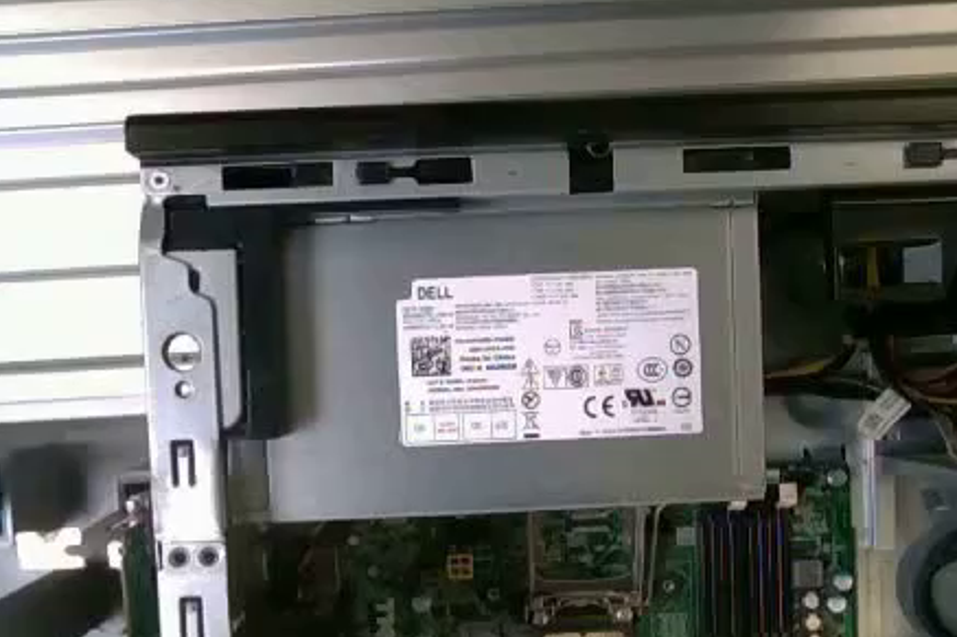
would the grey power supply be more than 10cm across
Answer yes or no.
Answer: No.
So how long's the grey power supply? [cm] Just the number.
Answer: 12.2
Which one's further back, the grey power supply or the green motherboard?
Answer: green motherboard
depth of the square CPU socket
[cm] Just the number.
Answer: 37.1
